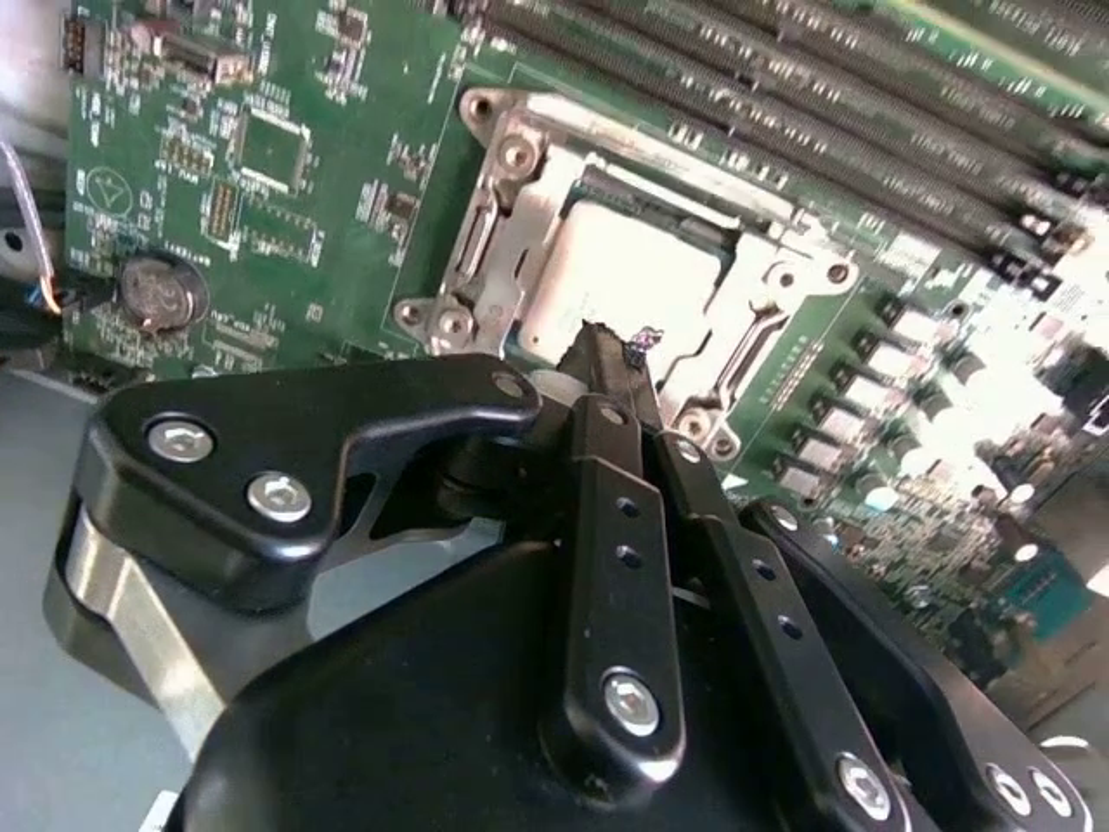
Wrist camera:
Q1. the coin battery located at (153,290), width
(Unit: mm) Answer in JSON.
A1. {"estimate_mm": 25}

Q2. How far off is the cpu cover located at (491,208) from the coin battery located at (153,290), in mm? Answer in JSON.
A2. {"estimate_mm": 97}

